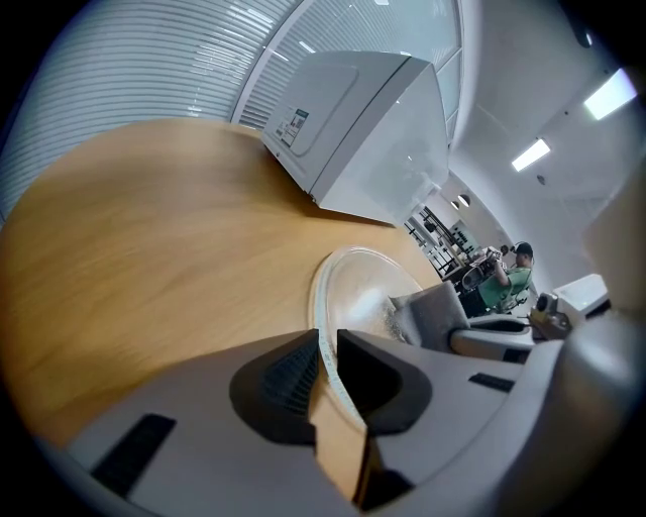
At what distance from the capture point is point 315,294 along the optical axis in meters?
0.138

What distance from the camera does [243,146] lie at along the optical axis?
28.0 centimetres

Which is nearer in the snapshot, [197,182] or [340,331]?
[340,331]

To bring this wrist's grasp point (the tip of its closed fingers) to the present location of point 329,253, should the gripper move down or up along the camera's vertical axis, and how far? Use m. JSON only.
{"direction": "up", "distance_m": 0.059}

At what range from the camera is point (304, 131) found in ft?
0.672

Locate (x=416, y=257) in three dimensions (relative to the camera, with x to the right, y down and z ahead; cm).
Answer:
(30.0, 0.0, 45.5)

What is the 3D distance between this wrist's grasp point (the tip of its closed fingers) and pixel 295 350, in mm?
42

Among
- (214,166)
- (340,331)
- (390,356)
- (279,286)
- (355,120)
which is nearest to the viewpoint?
(390,356)

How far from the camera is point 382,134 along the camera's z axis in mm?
152

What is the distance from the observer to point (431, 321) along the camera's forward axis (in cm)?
14.6

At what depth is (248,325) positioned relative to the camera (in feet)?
0.308

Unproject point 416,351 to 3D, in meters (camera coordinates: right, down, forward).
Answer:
(0.048, 0.049, 0.065)

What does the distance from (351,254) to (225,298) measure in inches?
6.36

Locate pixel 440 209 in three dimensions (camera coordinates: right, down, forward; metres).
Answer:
(3.652, -1.531, 4.007)

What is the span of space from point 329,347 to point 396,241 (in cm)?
39.2

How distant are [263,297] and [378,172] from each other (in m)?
0.232

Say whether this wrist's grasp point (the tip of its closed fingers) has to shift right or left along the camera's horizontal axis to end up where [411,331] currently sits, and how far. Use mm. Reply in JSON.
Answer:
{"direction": "right", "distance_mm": 97}

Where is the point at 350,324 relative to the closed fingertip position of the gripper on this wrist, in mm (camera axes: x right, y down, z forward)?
(18, 12, 31)

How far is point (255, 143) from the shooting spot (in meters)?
0.328

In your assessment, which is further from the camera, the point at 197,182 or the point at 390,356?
the point at 197,182

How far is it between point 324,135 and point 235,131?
352 mm

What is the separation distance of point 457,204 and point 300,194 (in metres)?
5.517

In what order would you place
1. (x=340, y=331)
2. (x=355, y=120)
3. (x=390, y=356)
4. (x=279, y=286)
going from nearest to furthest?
(x=390, y=356) < (x=340, y=331) < (x=279, y=286) < (x=355, y=120)

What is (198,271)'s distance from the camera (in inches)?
3.73

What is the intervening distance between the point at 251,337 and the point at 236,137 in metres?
0.454

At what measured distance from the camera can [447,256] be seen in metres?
3.489

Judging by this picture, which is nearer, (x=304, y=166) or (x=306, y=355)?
(x=306, y=355)
